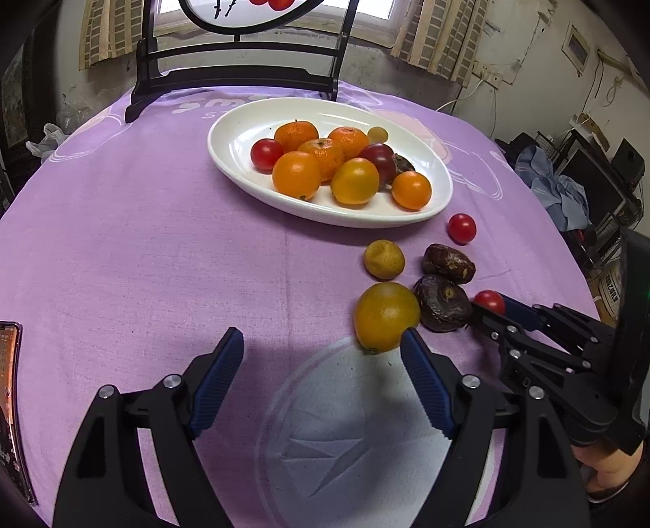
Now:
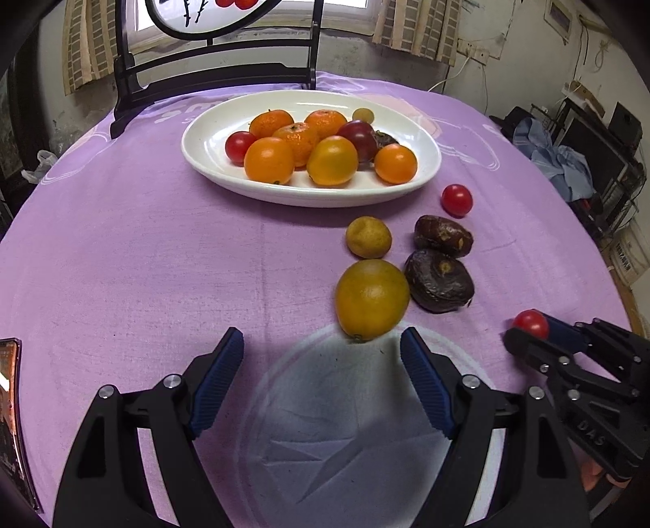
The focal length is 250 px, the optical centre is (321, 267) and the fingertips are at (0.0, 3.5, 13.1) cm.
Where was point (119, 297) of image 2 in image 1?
[140, 294]
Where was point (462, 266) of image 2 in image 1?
[463, 292]
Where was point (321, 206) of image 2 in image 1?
[342, 225]
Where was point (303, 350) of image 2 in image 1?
[322, 359]
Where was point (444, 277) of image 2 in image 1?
[447, 301]
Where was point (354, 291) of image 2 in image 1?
[375, 310]
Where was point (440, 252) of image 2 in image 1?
[446, 279]
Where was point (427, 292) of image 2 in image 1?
[432, 314]
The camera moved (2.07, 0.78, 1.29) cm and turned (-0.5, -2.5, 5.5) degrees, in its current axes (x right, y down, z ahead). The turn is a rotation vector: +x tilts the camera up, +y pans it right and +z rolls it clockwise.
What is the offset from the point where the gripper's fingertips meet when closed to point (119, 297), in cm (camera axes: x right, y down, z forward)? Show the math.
Same point in image 1: (140, 294)
Lens distortion: too large to triangulate
Depth ≈ 12.4 cm
Right of the camera ≈ -13.2 cm
Down from the camera ≈ 2.0 cm
From the fingertips = (right, down, depth) − fingertips = (-13.2, 2.0, 12.4) − (0.0, 3.5, 13.1) = (-13.2, -1.5, -0.7) cm
Would the fingertips close on that exact spot? no
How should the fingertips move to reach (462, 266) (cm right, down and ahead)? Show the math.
Same point in image 1: (463, 292)
Lens distortion: too large to triangulate
Depth ≈ 14.3 cm
Right of the camera ≈ 9.1 cm
Down from the camera ≈ -0.1 cm
From the fingertips = (right, down, depth) − fingertips = (9.1, -0.1, 14.3) − (0.0, 3.5, 13.1) = (9.1, -3.6, 1.2) cm
Would the fingertips close on that exact spot? no
